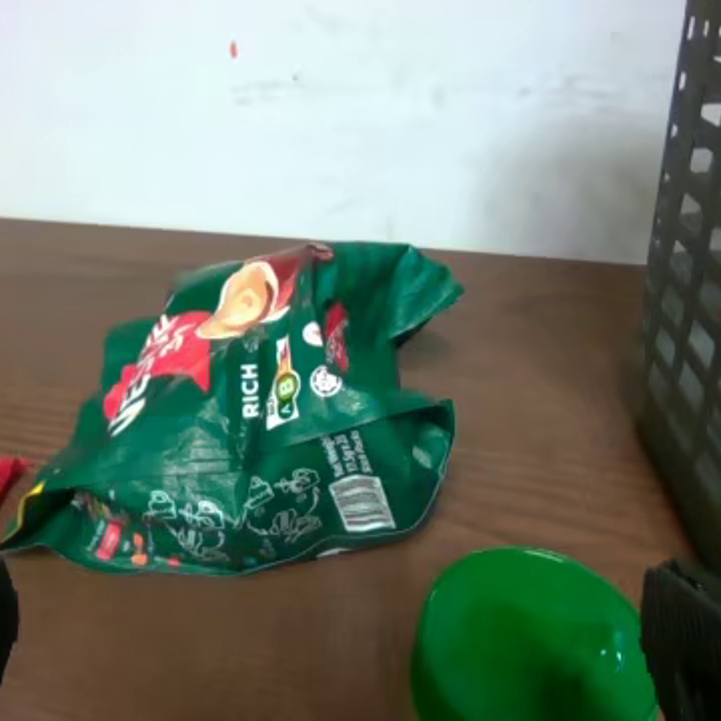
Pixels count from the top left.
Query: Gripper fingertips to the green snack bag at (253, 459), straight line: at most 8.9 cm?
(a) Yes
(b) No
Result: (b) No
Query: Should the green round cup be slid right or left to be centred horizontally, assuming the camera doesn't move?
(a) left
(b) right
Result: (a) left
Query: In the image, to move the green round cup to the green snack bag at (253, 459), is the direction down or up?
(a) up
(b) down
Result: (a) up
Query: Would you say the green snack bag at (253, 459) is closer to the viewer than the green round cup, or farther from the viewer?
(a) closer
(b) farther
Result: (b) farther
